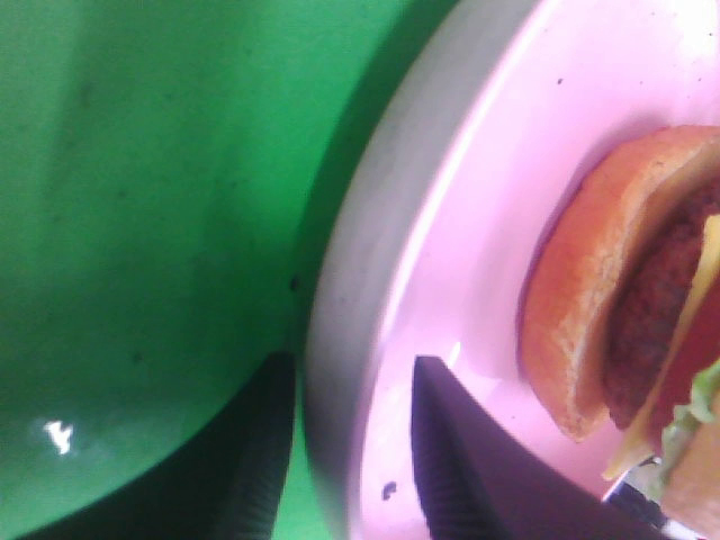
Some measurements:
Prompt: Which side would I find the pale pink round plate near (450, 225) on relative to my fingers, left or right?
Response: right

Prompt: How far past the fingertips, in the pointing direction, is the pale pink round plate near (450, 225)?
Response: about 2.2 cm

